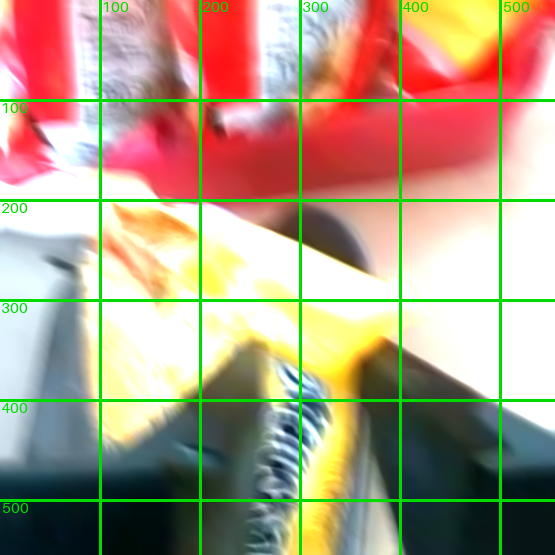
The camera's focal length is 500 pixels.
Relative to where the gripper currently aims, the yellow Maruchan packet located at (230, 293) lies 20mm left and 13mm up.
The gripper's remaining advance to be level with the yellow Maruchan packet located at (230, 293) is 7mm.
